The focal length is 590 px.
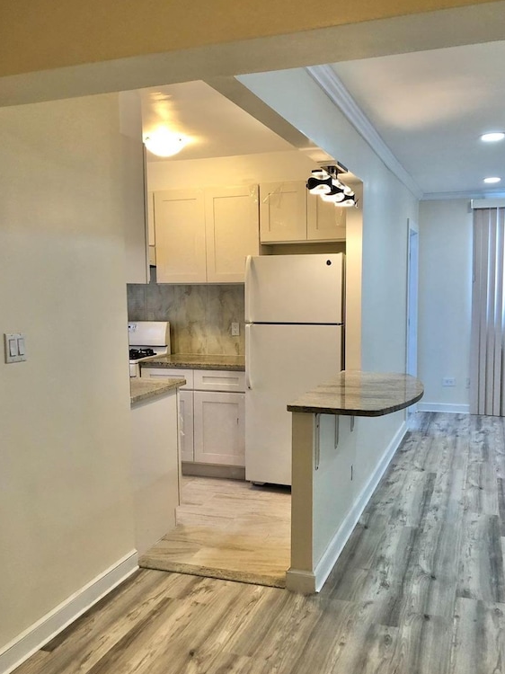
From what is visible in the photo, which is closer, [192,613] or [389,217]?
[192,613]

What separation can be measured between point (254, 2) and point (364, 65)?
1.47 m

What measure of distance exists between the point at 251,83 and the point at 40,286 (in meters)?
1.07

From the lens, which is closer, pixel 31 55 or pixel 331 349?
pixel 31 55

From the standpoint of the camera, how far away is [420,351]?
690 cm

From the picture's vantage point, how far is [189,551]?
319 centimetres

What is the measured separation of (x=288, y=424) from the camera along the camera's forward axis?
4181 mm

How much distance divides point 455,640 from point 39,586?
1653 mm

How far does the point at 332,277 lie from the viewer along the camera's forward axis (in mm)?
3969

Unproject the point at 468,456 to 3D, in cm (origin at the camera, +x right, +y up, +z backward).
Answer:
(185, -102, -500)

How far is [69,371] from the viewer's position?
2.44 meters

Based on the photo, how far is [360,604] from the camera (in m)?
2.60

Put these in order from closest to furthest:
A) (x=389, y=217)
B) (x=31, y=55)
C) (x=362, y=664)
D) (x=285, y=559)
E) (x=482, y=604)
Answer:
(x=31, y=55), (x=362, y=664), (x=482, y=604), (x=285, y=559), (x=389, y=217)

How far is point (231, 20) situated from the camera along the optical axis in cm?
147

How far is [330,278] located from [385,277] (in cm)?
85

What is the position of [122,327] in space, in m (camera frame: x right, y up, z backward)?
(-0.61, 0.04, -2.80)

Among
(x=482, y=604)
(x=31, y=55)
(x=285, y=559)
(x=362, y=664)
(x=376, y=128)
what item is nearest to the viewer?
(x=31, y=55)

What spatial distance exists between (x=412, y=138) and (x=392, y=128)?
34 cm

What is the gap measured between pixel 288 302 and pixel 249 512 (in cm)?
144

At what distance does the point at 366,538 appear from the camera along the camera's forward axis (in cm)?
332

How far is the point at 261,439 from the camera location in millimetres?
4279

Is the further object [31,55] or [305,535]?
[305,535]

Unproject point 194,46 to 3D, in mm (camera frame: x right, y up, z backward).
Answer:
(-145, 729, -1505)
